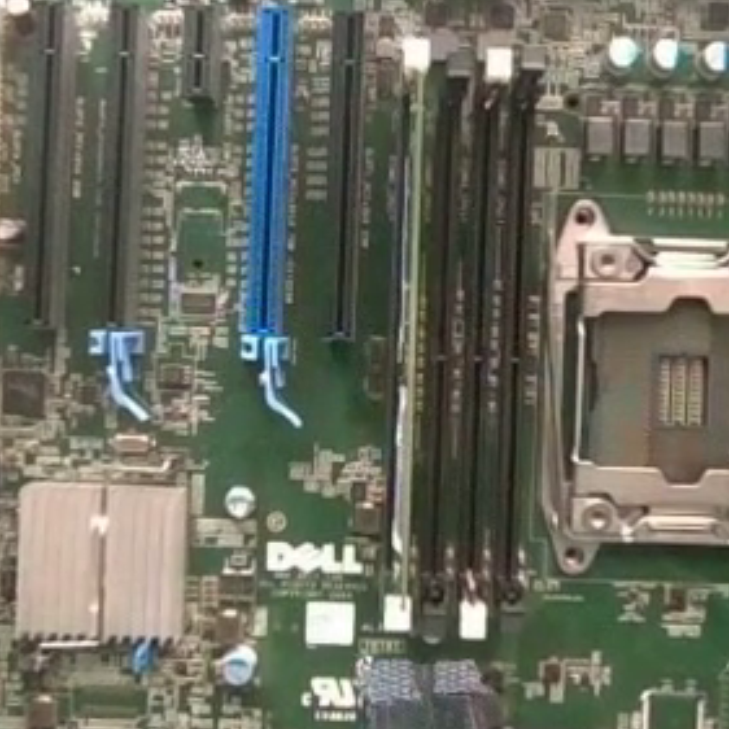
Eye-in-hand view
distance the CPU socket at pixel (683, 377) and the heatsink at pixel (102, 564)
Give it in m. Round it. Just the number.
0.17
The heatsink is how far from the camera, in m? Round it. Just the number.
0.28
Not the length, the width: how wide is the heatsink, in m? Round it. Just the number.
0.05
